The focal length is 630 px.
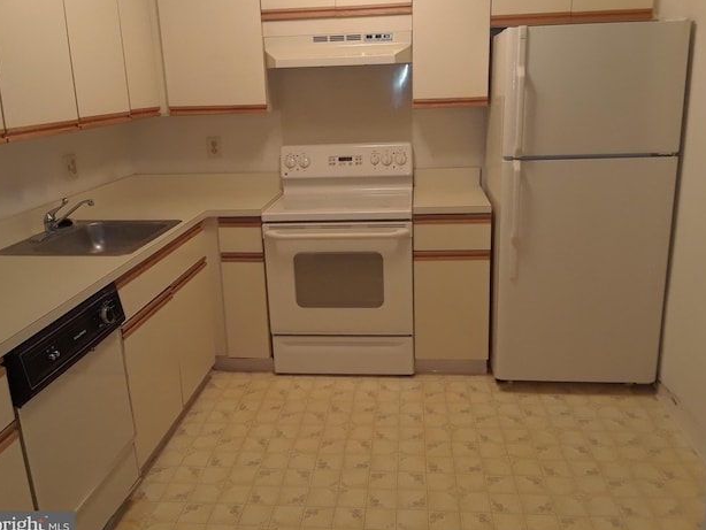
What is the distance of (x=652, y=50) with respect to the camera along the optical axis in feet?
8.04

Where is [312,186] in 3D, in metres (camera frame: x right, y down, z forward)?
(-0.21, -0.41, 3.31)

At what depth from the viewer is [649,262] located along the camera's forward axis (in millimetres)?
2670

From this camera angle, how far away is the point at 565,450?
2471 mm

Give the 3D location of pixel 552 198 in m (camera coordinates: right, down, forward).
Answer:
(0.83, -0.28, 2.63)

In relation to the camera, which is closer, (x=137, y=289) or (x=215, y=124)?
(x=137, y=289)

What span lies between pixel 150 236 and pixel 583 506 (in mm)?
1885

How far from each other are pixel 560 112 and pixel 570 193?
337mm

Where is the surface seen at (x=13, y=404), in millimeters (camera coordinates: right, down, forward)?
(-826, 338, 1529)

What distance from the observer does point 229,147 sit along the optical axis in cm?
347

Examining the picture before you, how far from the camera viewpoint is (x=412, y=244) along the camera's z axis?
2.89m

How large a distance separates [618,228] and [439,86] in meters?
1.03

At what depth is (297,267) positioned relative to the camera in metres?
3.01

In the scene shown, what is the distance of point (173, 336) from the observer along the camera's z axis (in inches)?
99.1

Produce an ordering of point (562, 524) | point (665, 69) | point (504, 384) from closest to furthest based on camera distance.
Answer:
1. point (562, 524)
2. point (665, 69)
3. point (504, 384)

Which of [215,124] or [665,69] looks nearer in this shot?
[665,69]

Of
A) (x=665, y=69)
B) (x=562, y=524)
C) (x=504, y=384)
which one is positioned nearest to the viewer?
(x=562, y=524)

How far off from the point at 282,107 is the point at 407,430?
5.96ft

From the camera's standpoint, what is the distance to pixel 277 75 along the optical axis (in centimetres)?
330

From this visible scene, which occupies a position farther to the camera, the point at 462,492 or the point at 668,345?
the point at 668,345

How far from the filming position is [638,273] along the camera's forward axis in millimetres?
2688

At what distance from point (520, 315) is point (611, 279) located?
1.35 ft

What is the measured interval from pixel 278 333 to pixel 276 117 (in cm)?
117
